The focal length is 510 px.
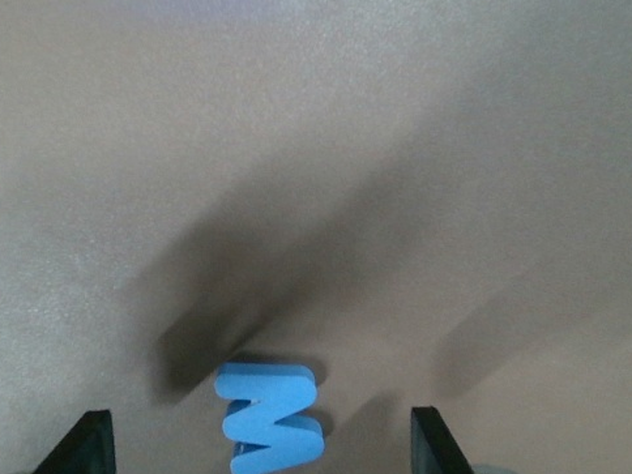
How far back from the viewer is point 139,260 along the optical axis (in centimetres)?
15.4

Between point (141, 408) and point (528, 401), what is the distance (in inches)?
5.09

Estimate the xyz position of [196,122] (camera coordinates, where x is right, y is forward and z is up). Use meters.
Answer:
(-0.035, 0.146, 0.034)

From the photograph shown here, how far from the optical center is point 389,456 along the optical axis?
0.572 feet

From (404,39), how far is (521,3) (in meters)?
0.034

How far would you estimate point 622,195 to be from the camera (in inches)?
6.15

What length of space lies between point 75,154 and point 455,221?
0.116 m

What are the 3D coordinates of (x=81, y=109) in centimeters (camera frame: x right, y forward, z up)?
(-6.8, 14.3, 3.7)

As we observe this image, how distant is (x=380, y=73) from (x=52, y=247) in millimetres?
112

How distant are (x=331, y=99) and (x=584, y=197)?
0.083 m

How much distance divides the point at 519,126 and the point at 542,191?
21mm

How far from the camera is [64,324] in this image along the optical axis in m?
0.158

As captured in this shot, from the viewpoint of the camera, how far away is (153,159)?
0.148 metres

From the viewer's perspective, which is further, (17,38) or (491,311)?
(491,311)

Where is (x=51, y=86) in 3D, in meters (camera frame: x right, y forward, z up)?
(-0.076, 0.141, 0.043)

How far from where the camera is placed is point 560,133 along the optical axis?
0.496ft

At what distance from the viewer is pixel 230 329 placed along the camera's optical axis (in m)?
0.161

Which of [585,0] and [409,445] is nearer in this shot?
[585,0]

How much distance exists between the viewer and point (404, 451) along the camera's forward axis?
0.174 metres

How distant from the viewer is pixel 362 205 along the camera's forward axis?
0.153 meters

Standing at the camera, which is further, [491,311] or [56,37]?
[491,311]
